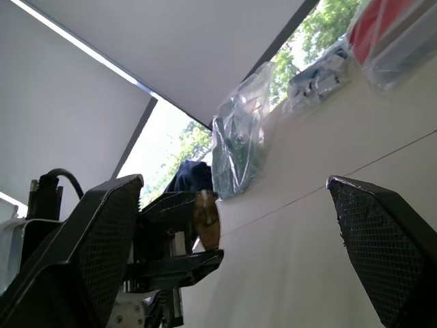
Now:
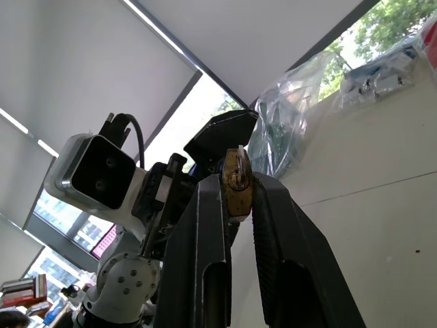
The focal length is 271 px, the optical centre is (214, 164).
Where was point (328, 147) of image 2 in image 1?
[285, 152]
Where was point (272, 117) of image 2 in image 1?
[230, 130]
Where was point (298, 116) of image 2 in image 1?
[253, 126]
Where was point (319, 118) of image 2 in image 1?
[274, 125]
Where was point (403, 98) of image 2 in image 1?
[342, 95]
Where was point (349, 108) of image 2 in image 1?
[298, 112]
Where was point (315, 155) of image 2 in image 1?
[275, 161]
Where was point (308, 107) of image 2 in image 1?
[261, 116]
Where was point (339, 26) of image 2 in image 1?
[281, 37]
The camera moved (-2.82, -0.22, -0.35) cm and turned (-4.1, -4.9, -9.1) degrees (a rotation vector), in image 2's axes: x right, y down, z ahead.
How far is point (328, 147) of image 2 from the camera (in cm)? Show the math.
In image 1: (285, 152)
Lens distortion: small
Without the rotation = (285, 152) rotated by (4.1, 4.9, 9.1) degrees = (313, 146)
Parallax in x = 313 - 328 = -15 px
Pixels from centre = 313 - 214 = 99 px
Depth = (focal length * move right - pixels from centre * move ahead) / parallax = (271 * (-2.82) - 99 * (-0.35)) / (-15) = (-764.22 - (-34.65)) / (-15) = -729.57 / (-15) = 48.6 cm
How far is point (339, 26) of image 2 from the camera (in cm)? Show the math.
In image 1: (281, 37)
Lens distortion: small
Without the rotation = (281, 37) rotated by (4.1, 4.9, 9.1) degrees = (331, 24)
Parallax in x = 331 - 339 = -8 px, too small to triangulate
Depth by eye: about 63.1 cm
